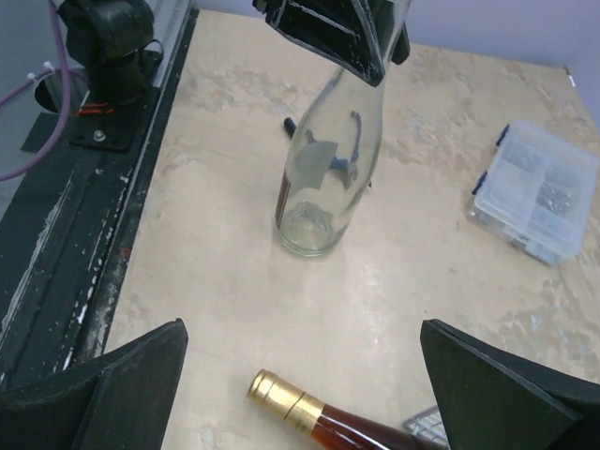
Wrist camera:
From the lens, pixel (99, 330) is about 39.2 cm away.
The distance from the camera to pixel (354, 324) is 43.1 cm.
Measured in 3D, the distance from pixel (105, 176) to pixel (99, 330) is 18.8 cm.
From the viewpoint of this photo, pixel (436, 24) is 74.9 cm away.
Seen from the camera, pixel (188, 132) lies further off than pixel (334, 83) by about 23.4 cm.
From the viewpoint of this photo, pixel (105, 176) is 48.5 cm away.
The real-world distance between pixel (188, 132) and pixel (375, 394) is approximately 39.6 cm.
